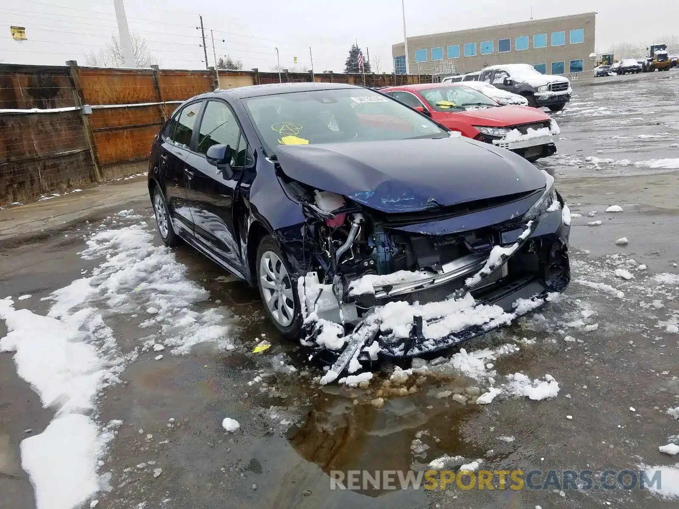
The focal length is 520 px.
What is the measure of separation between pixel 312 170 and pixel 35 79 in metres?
9.14

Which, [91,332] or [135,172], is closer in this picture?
[91,332]

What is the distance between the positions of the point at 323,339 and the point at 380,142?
1567 mm

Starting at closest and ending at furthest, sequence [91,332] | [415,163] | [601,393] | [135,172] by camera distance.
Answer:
1. [601,393]
2. [415,163]
3. [91,332]
4. [135,172]

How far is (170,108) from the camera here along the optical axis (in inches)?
523

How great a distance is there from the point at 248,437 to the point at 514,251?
1.77 metres

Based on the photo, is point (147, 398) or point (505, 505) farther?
point (147, 398)

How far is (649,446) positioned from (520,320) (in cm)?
130

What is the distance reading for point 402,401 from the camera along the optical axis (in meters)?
2.76

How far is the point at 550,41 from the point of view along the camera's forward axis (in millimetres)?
63344

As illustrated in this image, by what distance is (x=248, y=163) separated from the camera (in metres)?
3.66

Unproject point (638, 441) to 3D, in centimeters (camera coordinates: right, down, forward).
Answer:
(132, 82, 231)

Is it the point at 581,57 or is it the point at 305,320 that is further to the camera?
the point at 581,57

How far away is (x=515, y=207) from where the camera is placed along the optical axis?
10.2ft

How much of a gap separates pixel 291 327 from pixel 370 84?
74.3ft

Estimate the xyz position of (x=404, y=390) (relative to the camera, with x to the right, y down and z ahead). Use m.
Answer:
(0.35, 0.73, 2.84)

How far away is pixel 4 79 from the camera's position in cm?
923

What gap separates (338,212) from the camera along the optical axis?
9.62ft

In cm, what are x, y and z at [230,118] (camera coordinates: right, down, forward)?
(-86, -107, 414)

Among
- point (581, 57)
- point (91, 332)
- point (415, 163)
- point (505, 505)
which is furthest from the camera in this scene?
point (581, 57)

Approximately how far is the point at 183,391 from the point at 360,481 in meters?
1.34

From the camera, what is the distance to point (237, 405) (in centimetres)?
290

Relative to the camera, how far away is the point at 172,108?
13328 millimetres
